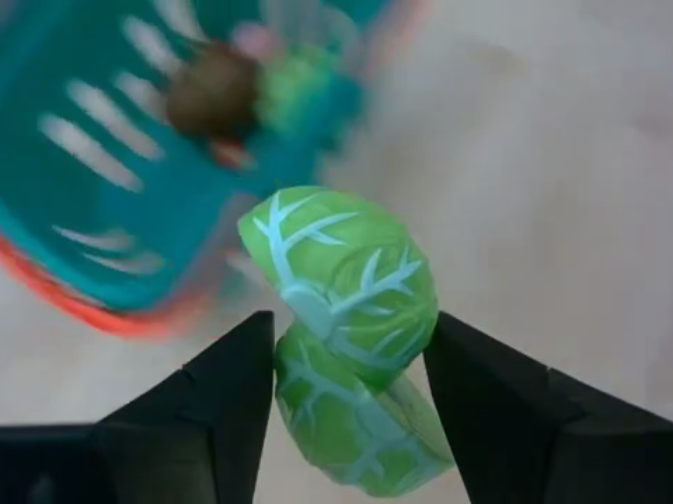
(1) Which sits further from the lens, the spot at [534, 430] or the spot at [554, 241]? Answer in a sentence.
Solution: It would be the spot at [554, 241].
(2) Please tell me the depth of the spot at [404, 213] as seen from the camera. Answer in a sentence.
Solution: Its depth is about 27.8 centimetres.
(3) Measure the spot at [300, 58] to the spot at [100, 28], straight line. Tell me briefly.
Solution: Looks like 11.9 centimetres.
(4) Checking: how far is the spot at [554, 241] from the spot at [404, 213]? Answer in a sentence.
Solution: It's about 8.6 centimetres.
